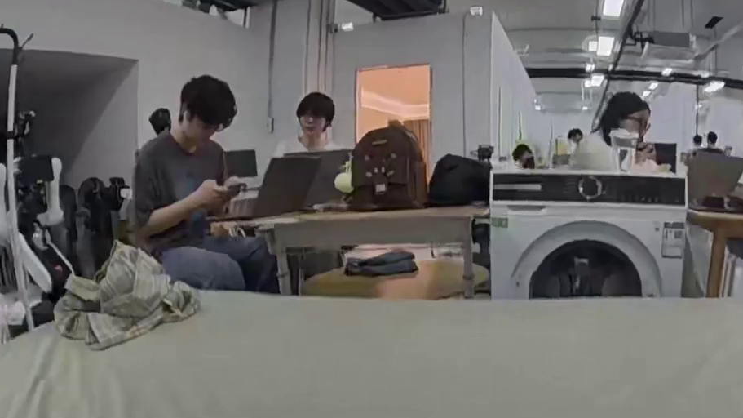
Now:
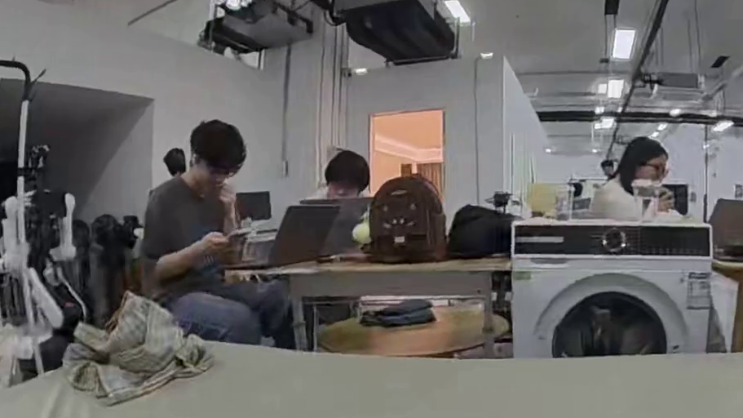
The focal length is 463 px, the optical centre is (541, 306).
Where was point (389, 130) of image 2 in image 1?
[376, 85]
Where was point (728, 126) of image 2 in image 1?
[720, 87]
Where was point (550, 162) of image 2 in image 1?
[539, 120]
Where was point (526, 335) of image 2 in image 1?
[503, 280]
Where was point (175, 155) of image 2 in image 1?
[160, 114]
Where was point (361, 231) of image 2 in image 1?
[343, 180]
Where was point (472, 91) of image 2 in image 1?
[460, 47]
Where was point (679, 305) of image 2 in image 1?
[654, 254]
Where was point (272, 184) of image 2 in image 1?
[258, 142]
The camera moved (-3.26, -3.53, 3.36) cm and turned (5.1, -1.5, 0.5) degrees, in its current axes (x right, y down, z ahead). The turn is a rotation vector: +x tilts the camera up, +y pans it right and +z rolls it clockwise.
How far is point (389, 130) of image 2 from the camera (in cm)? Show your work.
Match in image 1: (376, 85)
Lens distortion: too large to triangulate
Depth by eye ~ 600.7 cm
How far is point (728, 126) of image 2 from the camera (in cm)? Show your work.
Match in image 1: (720, 87)
Lens distortion: too large to triangulate
Depth by eye ~ 712.9 cm
